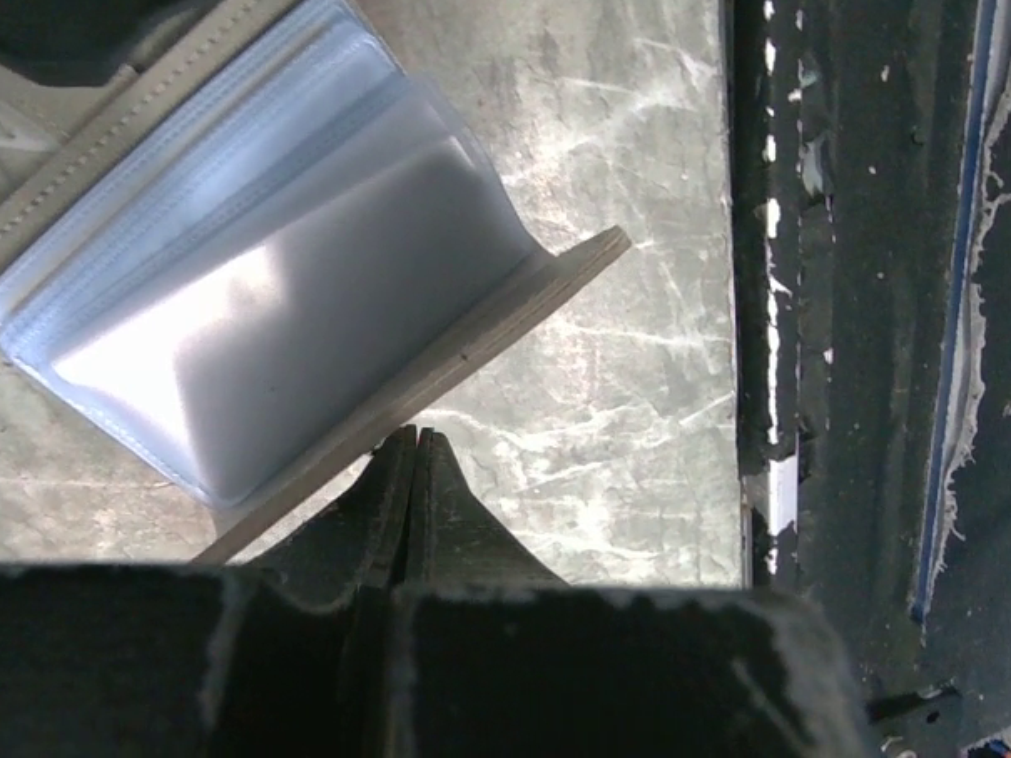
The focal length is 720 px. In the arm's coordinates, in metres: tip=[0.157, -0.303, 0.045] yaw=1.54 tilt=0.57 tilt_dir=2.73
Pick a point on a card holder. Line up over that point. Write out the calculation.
Card holder: at (321, 10)
Where the gripper would land: (394, 380)
Error right in the image ≈ -0.014 m
Error up in the image ≈ 0.084 m
Image right, in the arm's axes = (cos(yaw), sin(yaw)) = (cos(1.54), sin(1.54)) = (0.031, 1.000)
Image up, in the arm's axes = (-sin(yaw), cos(yaw)) = (-1.000, 0.031)
Move = error right * image right + error up * image up = -0.014 * (0.031, 1.000) + 0.084 * (-1.000, 0.031) = (-0.084, -0.011) m
Target = tip + move = (0.157, -0.303) + (-0.084, -0.011) = (0.073, -0.314) m
Length of the move = sqrt((-0.084)^2 + (-0.011)^2) = 0.085 m
Lined up before moving (within 0.02 m)? 0.085 >= 0.02, so no
